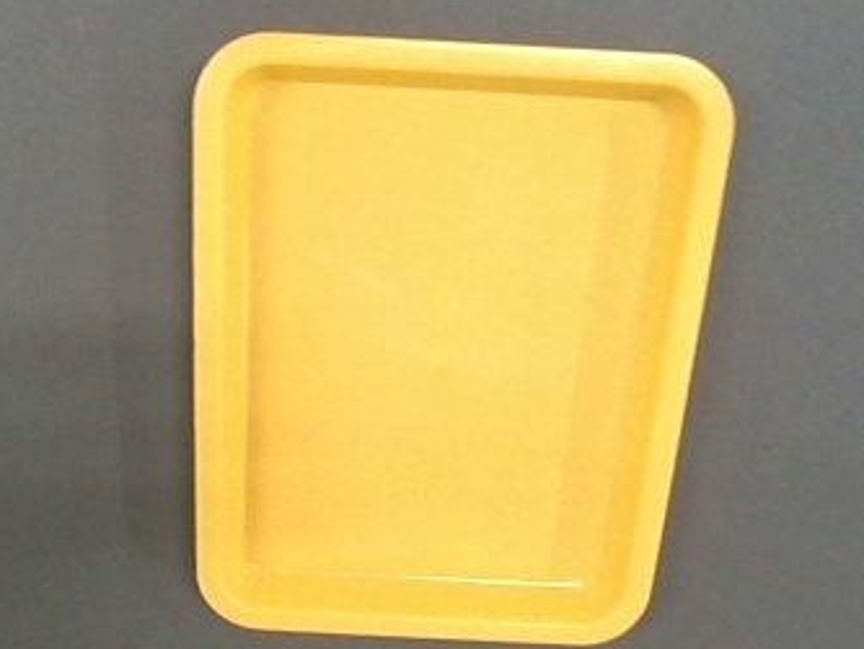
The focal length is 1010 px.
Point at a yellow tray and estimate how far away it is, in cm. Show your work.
Position in the image: (453, 254)
Edge pixels: (436, 637), (467, 46)
Apparent size = √((467 − 436)² + (637 − 46)²) = 592 px
Real size ≈ 33.4 cm
Depth = focal length × real size / apparent size = 1010 × 33.4 / 592 = 57.0 cm
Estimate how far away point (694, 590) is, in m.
0.614
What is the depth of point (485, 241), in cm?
53.7
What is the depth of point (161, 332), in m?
0.563
